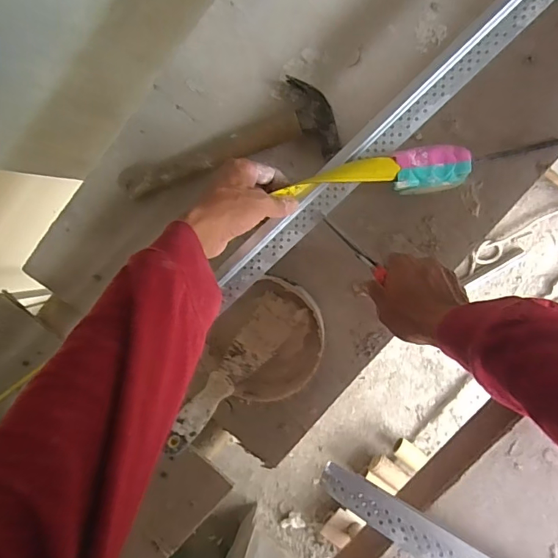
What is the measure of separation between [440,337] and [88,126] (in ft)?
2.254

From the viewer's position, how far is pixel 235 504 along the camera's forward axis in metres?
2.097

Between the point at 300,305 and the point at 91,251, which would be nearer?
the point at 300,305

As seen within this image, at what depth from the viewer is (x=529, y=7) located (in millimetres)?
404

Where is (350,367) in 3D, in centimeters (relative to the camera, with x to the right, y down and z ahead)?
(8.6, 10.6, 53.6)

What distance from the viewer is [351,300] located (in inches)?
20.65

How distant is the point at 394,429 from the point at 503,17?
1752mm

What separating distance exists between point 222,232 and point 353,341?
0.234 m

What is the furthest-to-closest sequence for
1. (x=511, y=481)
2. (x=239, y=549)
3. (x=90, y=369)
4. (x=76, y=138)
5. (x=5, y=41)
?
(x=239, y=549) > (x=76, y=138) > (x=5, y=41) > (x=511, y=481) > (x=90, y=369)

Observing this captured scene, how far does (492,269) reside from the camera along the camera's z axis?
69.97 inches

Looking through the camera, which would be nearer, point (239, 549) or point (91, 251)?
point (91, 251)

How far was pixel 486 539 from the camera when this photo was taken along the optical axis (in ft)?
1.132

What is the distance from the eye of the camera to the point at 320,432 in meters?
2.021

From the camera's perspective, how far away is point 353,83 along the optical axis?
49.4 cm

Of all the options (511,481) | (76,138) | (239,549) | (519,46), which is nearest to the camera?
(511,481)

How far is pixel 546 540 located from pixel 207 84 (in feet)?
1.778

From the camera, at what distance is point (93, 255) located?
22.45 inches

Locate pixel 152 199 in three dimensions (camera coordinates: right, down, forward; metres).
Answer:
(-0.156, -0.098, 0.547)

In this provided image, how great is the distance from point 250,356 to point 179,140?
267 mm

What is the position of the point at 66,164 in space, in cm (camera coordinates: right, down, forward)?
(-37.9, -20.5, 79.1)

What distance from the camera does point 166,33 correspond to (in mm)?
736

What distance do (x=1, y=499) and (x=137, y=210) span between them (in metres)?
0.383

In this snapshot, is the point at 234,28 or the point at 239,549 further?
the point at 239,549
